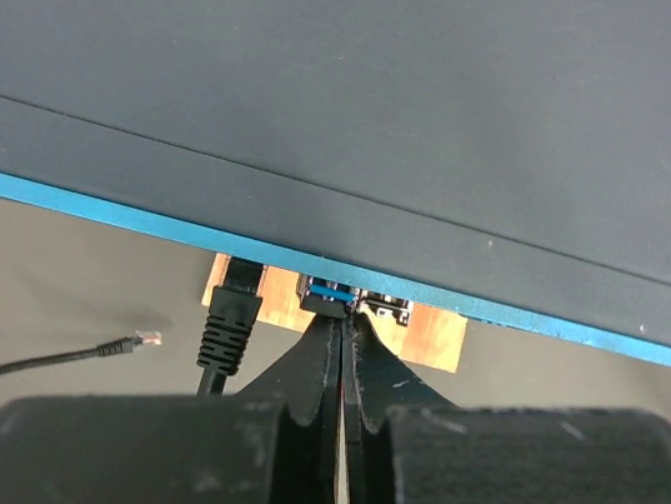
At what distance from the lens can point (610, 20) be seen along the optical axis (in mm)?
127

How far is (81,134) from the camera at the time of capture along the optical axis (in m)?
0.104

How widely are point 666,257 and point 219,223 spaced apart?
0.379 feet

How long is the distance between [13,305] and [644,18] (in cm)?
41.1

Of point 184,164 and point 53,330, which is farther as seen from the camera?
point 53,330

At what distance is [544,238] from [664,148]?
0.044m

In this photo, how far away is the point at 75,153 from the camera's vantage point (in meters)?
0.104

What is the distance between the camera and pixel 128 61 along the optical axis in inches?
4.17

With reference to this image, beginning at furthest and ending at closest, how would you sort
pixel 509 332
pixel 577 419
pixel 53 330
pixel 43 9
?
pixel 509 332
pixel 53 330
pixel 43 9
pixel 577 419

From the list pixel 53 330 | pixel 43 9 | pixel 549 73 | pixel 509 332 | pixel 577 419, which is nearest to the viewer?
pixel 577 419

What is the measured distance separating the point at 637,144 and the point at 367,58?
7.6 cm

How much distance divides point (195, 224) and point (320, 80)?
44 millimetres

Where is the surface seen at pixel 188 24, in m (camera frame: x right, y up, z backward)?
(-0.033, 0.051, -0.108)

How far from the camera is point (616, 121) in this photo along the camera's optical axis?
0.127 meters

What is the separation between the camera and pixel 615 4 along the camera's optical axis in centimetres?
12.8

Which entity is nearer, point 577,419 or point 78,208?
point 577,419

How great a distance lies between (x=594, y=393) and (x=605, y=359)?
3.4 cm

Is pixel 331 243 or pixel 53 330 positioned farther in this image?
pixel 53 330

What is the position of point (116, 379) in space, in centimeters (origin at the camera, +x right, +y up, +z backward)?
(-16.7, -9.7, -37.3)

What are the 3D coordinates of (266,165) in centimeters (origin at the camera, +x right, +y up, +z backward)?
(-1.6, 2.0, -11.1)

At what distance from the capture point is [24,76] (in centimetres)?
10.2

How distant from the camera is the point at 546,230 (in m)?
0.122

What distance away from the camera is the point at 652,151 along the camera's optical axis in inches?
5.05
